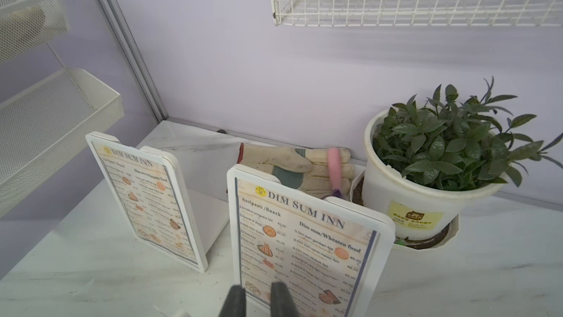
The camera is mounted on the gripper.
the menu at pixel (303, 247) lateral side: right
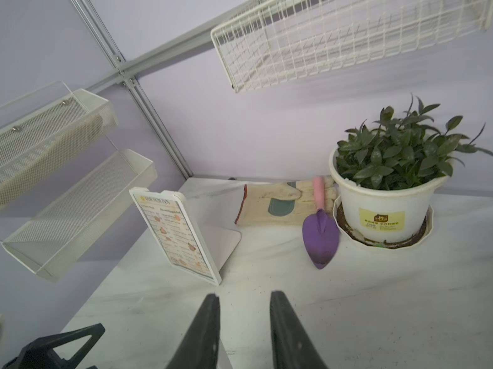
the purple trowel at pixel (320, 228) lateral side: right
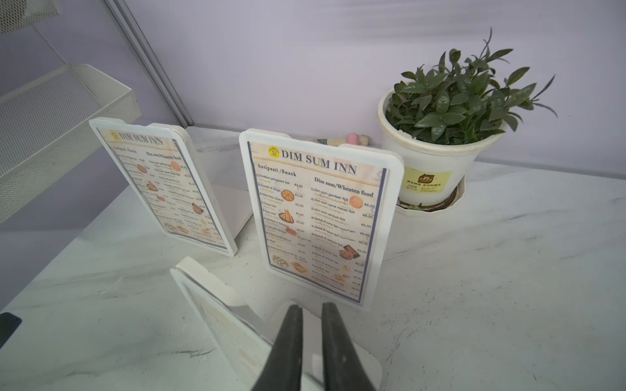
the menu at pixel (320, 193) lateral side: right
